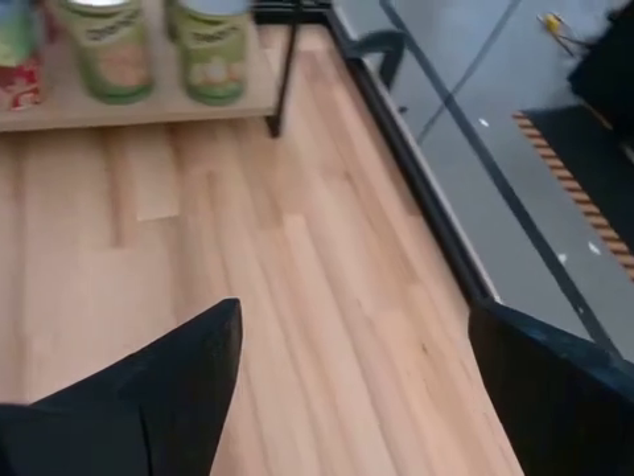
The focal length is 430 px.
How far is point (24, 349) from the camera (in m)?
0.329
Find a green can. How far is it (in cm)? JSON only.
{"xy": [209, 32], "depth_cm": 37.7}
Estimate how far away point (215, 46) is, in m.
0.389
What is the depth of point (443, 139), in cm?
188.7
